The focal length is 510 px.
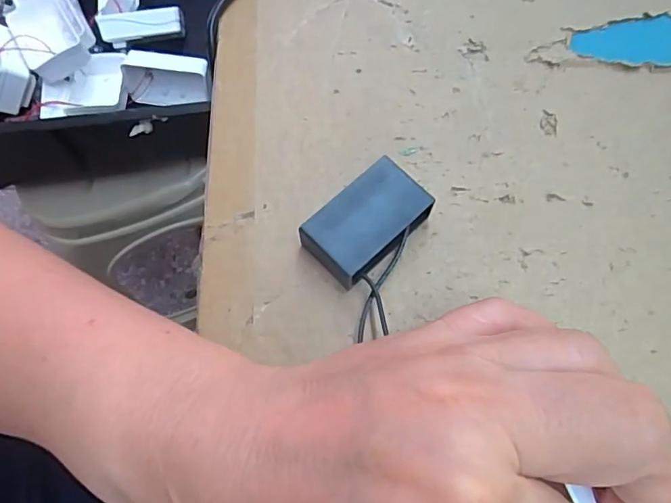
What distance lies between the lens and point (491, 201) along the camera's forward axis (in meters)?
0.218

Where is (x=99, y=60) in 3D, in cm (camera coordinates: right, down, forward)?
(-26.6, -21.6, 57.2)

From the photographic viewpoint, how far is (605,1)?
10.21 inches

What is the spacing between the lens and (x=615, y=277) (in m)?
0.204

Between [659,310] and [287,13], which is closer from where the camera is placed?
[659,310]

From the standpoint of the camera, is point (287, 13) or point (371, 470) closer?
point (371, 470)

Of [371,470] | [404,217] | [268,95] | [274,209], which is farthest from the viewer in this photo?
[268,95]

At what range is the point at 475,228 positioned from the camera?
213 mm

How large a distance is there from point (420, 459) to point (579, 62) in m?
0.221

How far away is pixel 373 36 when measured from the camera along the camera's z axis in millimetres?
252

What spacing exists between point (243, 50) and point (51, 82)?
37.1 cm

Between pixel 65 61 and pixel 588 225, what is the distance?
520mm

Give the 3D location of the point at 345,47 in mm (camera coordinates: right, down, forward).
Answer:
(5, -100, 249)

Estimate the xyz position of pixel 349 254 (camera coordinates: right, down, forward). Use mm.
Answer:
(5, 1, 191)

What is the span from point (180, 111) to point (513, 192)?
33.9 cm

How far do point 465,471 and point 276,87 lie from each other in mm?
196

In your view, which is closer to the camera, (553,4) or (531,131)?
(531,131)

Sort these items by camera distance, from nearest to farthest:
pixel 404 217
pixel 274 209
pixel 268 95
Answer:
1. pixel 404 217
2. pixel 274 209
3. pixel 268 95

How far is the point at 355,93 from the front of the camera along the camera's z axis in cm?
24.0

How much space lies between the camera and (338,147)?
22.8 centimetres

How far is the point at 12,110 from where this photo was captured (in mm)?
519

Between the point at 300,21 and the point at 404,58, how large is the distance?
2.23 inches

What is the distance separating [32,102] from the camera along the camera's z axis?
1.743 ft
